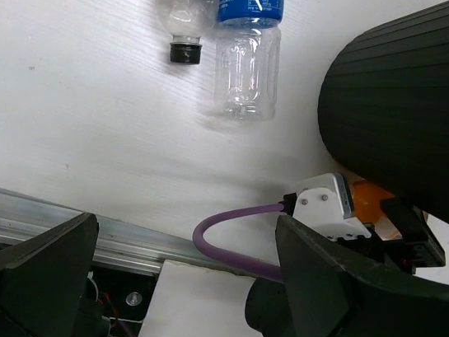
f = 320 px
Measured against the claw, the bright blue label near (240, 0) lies right.
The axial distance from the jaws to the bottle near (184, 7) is 22.5 cm.
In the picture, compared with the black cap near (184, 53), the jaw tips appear lower.
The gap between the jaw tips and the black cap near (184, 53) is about 21.4 cm.
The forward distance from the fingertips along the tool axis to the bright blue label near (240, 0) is 22.6 cm.
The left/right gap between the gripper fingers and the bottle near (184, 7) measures 0.7 cm left.
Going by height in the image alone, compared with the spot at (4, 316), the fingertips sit higher.
